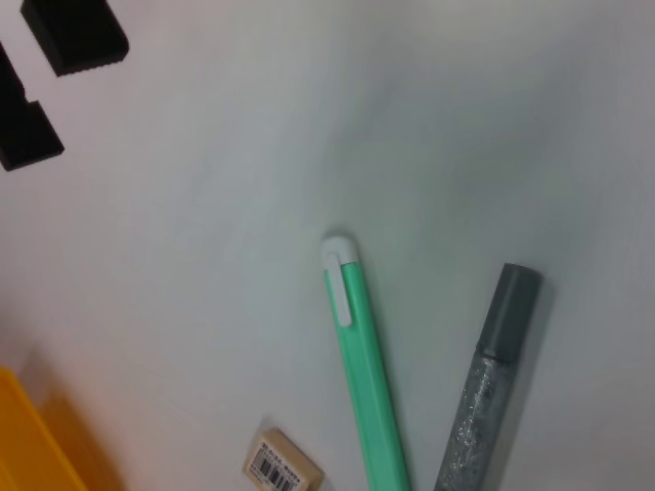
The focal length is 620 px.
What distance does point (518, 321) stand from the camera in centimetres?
21.4

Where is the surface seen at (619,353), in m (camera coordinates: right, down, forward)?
(0.098, 0.035, 0.207)

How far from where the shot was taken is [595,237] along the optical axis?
213mm

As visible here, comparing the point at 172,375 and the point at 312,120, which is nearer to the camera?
the point at 312,120

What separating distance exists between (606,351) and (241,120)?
192mm

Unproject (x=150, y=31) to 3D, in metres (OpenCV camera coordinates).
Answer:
(-0.093, -0.120, 0.347)

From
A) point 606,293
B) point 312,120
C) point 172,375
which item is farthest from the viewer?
point 172,375

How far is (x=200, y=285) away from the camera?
317mm

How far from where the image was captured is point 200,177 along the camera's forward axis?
321 mm

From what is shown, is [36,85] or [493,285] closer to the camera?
[493,285]

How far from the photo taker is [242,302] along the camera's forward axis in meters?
0.300

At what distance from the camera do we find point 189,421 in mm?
316

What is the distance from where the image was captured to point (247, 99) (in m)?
0.305

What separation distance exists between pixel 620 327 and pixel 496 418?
0.168 feet

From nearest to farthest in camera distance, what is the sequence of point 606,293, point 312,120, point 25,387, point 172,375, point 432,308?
1. point 606,293
2. point 432,308
3. point 312,120
4. point 172,375
5. point 25,387

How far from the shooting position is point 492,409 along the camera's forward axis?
0.715 feet

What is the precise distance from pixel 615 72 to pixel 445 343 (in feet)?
0.369

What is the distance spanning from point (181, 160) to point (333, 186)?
98 mm

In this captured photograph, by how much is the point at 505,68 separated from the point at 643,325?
103 millimetres

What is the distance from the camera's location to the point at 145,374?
336 millimetres

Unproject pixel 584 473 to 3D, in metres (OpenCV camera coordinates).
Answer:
(0.089, 0.076, 0.211)

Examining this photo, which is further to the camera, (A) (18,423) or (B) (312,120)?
(A) (18,423)

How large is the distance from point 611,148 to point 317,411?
157 mm
